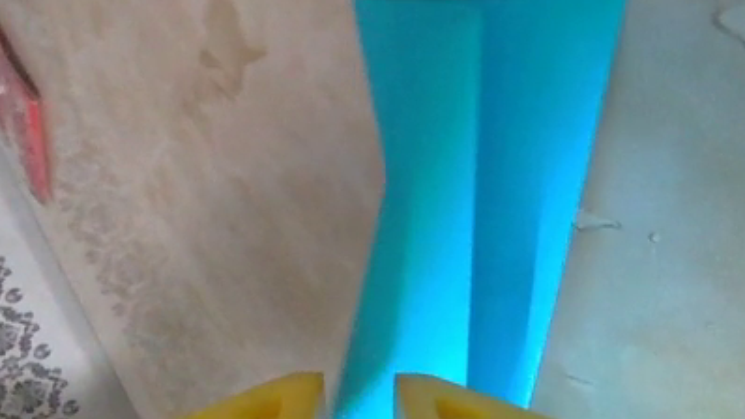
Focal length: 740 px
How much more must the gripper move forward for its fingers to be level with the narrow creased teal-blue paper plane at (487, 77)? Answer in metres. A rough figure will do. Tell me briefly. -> Approx. 0.05 m.
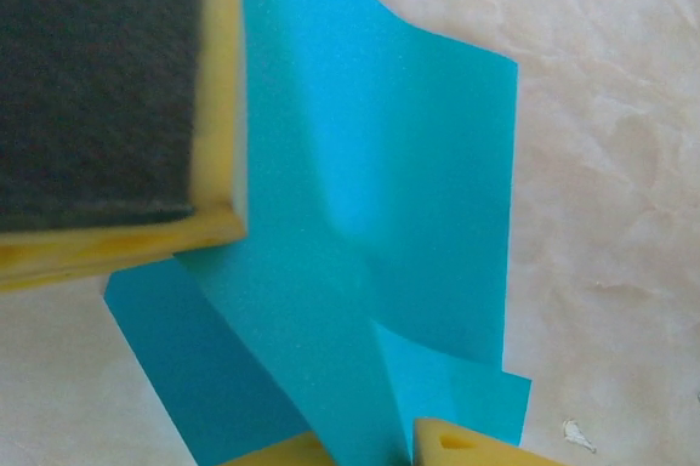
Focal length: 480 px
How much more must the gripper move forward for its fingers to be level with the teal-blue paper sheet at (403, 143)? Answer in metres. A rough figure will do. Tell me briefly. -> Approx. 0.06 m.
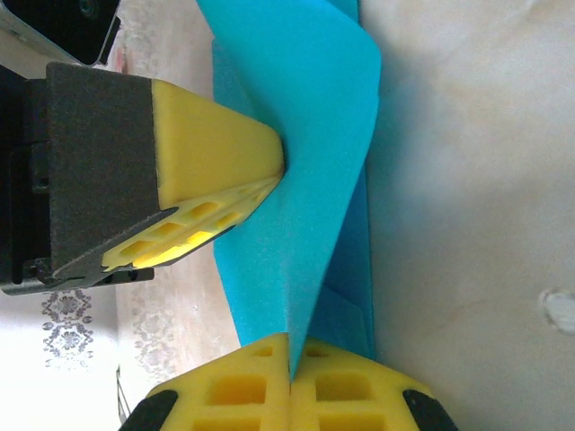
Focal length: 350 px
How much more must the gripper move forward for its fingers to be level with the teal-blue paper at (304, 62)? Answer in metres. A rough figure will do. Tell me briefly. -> Approx. 0.03 m.
